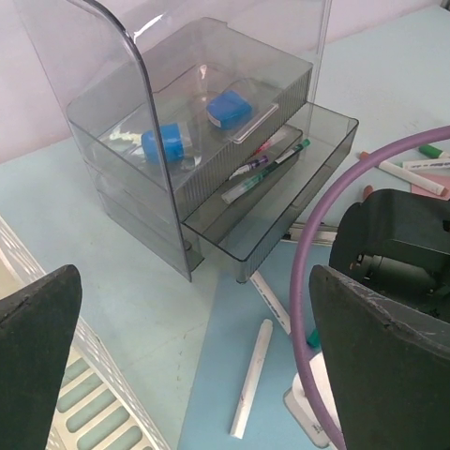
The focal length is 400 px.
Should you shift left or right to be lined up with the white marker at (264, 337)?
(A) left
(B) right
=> (B) right
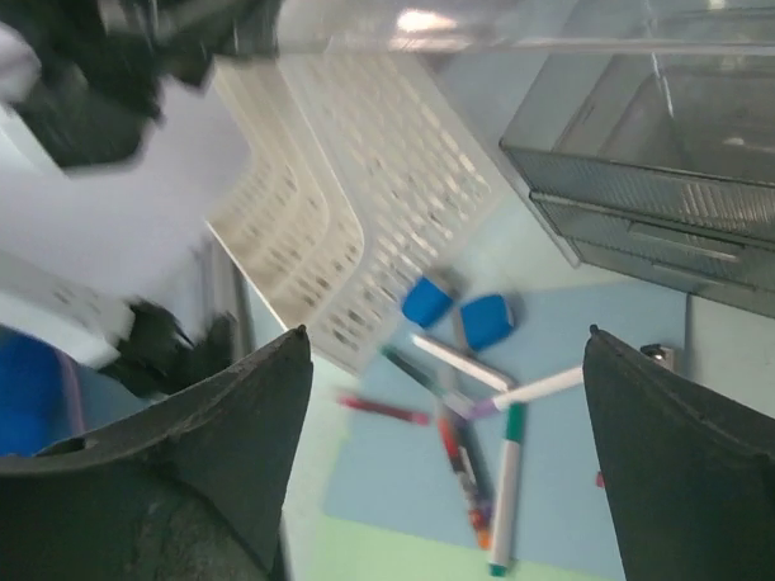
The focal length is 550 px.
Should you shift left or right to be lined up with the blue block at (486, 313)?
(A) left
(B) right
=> (B) right
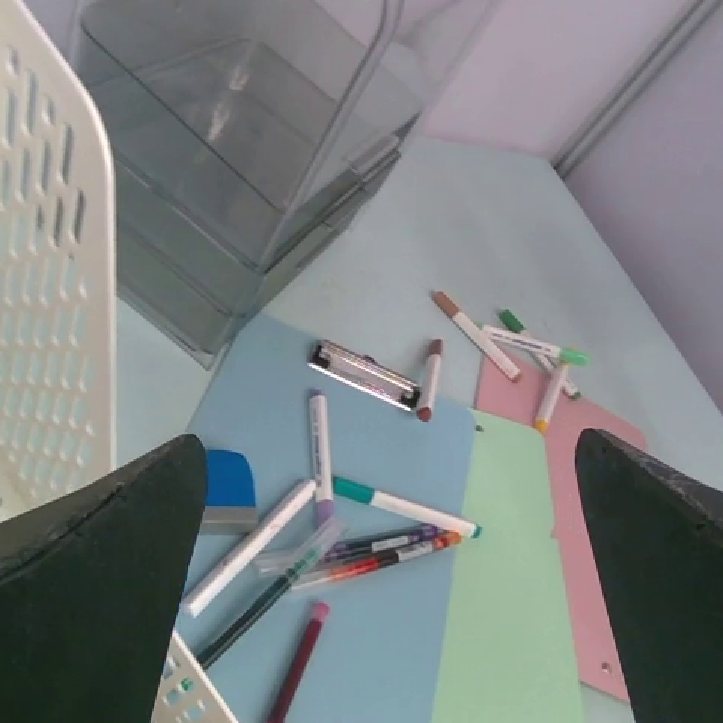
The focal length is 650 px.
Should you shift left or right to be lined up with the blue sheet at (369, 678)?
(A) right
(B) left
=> (B) left
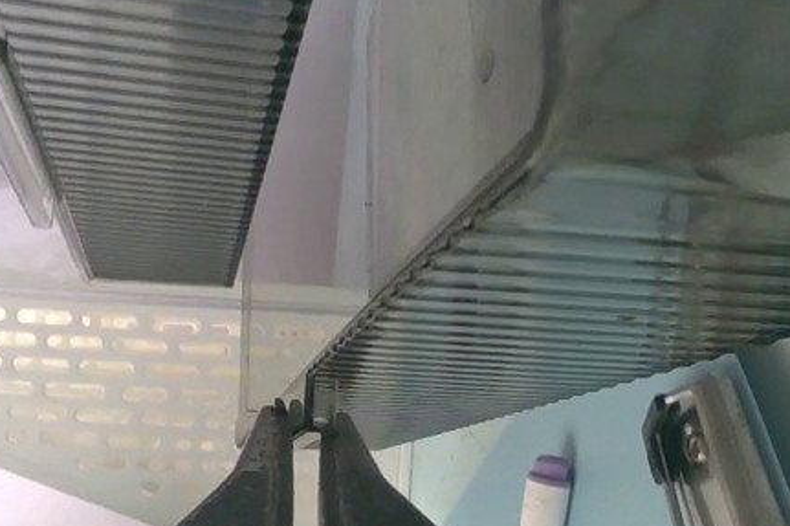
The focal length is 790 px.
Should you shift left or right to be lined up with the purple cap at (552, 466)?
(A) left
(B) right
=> (B) right
